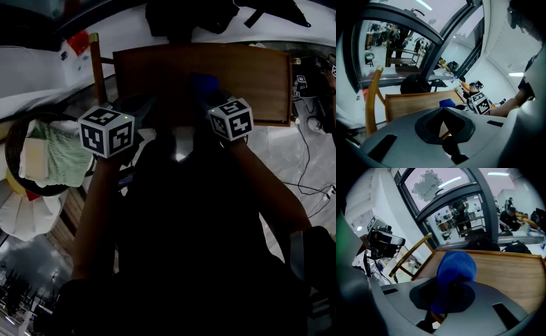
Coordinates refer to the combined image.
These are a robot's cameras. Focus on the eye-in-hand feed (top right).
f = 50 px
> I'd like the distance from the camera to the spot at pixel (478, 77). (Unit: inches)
110.7 in, roughly.
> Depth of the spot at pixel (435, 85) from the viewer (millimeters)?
929 mm from the camera.
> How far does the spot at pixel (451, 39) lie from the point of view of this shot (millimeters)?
Approximately 486 mm.
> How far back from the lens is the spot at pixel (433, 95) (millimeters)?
Estimated at 371 mm.
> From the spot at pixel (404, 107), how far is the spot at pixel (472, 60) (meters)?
My estimate is 2.342 m.
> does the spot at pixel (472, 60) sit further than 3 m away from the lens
nope
